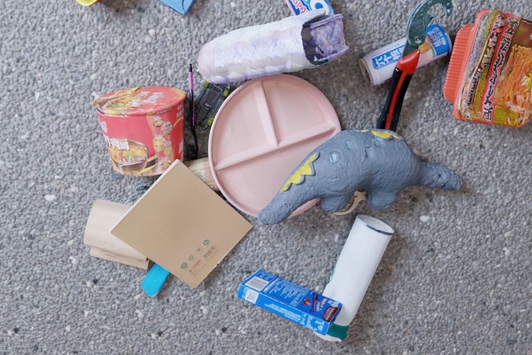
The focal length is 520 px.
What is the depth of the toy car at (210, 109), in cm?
83.5
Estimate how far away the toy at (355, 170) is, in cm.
82.1
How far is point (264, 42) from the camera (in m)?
0.70
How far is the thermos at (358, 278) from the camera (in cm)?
90.1
